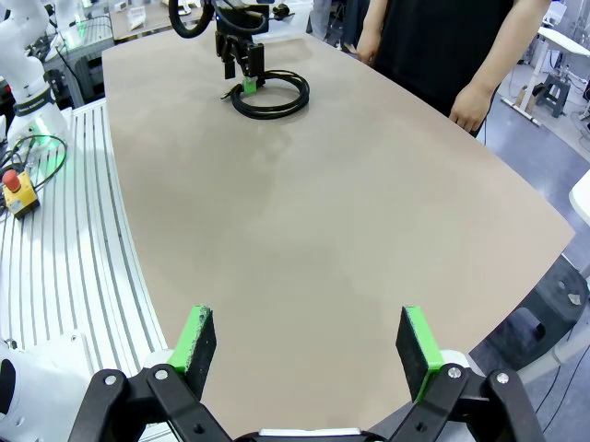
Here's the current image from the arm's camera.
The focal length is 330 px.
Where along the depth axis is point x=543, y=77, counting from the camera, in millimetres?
2954 millimetres.
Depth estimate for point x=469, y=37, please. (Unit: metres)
0.630 metres.
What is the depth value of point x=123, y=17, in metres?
1.764 metres.
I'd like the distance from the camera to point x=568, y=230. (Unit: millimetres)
418 millimetres.
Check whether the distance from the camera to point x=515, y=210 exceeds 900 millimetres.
No.
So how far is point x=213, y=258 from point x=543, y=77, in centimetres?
447.4 centimetres.
